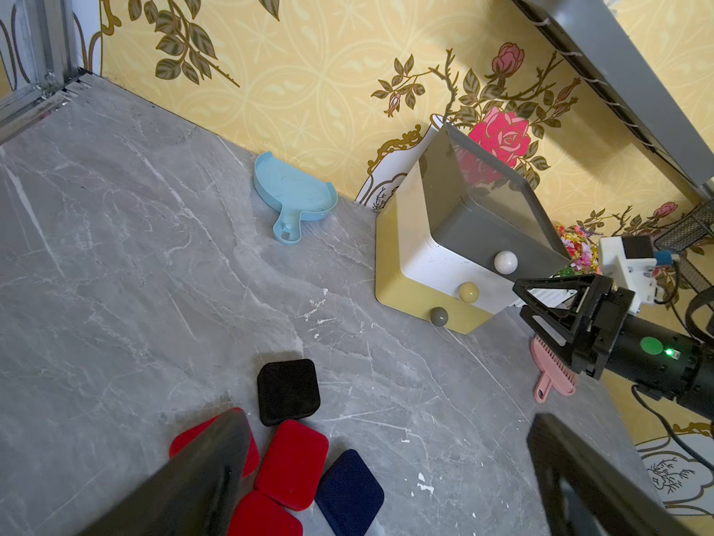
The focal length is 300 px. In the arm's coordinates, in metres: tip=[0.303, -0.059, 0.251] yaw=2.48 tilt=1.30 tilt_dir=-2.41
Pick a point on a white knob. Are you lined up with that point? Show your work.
White knob: at (507, 259)
Spot straight below the gripper: (230, 515)
Error right in the picture ≈ 0.227 m
Error up in the picture ≈ 0.240 m
Picture right, in the arm's axes = (cos(yaw), sin(yaw)) = (cos(2.48), sin(2.48)) = (-0.789, 0.614)
Picture up, in the arm's axes = (-sin(yaw), cos(yaw)) = (-0.614, -0.789)
Move = error right * picture right + error up * picture up = 0.227 * (-0.789, 0.614) + 0.240 * (-0.614, -0.789) = (-0.326, -0.050) m
Target = tip + move = (0.303, -0.059) + (-0.326, -0.050) = (-0.023, -0.109) m
Length of the move = sqrt((-0.326)^2 + (-0.050)^2) = 0.330 m
Lined up (within 0.02 m)? 0.330 >= 0.02, so no
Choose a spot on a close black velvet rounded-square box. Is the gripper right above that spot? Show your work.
Close black velvet rounded-square box: at (289, 397)
Spot straight below the gripper: (230, 515)
Error right in the picture ≈ 0.027 m
Error up in the picture ≈ 0.091 m
Picture right, in the arm's axes = (cos(yaw), sin(yaw)) = (cos(2.48), sin(2.48)) = (-0.789, 0.614)
Picture up, in the arm's axes = (-sin(yaw), cos(yaw)) = (-0.614, -0.789)
Move = error right * picture right + error up * picture up = 0.027 * (-0.789, 0.614) + 0.091 * (-0.614, -0.789) = (-0.077, -0.055) m
Target = tip + move = (0.303, -0.059) + (-0.077, -0.055) = (0.226, -0.114) m
Length of the move = sqrt((-0.077)^2 + (-0.055)^2) = 0.095 m
Lined up (within 0.02 m)? 0.095 >= 0.02, so no
